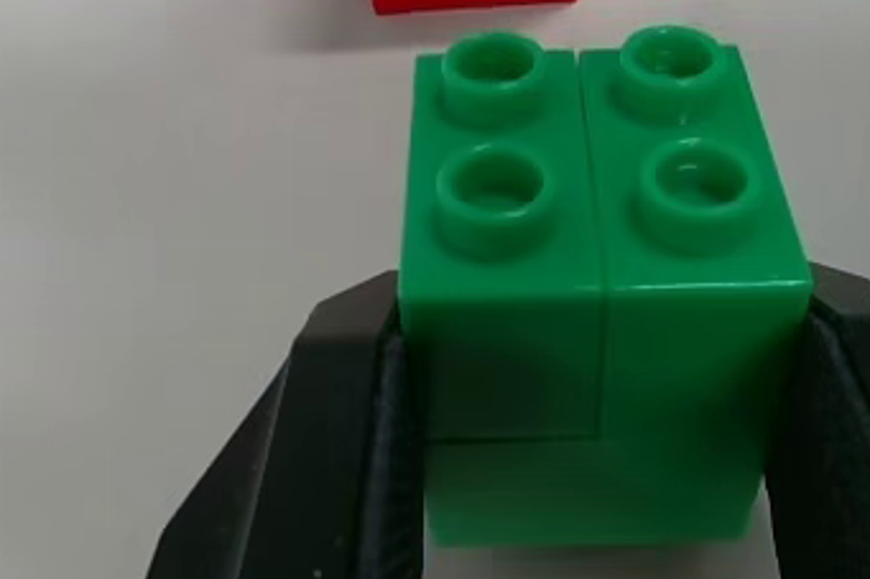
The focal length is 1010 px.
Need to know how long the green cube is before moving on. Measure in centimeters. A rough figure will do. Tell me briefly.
Physically, the green cube is about 5 cm in length.

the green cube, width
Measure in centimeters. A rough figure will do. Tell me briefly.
The green cube is approximately 3 cm in width.

